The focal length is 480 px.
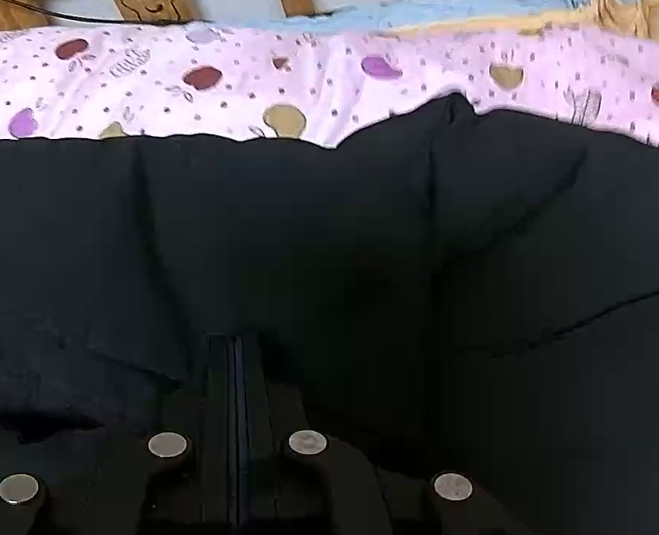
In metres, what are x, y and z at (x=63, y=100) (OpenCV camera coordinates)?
(-0.122, -0.078, 0.188)

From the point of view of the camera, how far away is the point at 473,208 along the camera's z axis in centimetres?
13.6

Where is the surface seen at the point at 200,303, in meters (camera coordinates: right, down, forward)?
(-0.034, 0.010, 0.123)

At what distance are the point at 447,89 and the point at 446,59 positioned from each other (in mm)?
17

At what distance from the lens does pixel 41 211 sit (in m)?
0.124

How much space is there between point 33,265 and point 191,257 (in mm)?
48

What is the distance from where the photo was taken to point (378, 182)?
136 millimetres

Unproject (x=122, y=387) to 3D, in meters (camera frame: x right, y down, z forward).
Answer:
(-0.054, 0.033, 0.116)

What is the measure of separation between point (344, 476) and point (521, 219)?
0.095 meters

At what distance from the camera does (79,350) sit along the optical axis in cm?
11.8

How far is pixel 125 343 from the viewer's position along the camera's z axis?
0.389 ft

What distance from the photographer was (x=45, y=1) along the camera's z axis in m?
0.578

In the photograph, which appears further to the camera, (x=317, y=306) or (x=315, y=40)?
(x=315, y=40)

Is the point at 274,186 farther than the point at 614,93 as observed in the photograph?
No

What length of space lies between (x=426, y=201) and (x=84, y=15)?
0.736 m

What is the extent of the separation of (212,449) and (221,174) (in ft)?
0.268

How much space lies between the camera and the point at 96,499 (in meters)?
0.061

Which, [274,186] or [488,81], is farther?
[488,81]

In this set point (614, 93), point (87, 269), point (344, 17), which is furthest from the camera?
point (344, 17)

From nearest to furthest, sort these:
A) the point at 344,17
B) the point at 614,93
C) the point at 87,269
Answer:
the point at 87,269, the point at 614,93, the point at 344,17

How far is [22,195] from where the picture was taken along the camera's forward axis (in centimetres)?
12.6

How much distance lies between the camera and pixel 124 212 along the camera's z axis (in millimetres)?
127

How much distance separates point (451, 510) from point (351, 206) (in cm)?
8.6
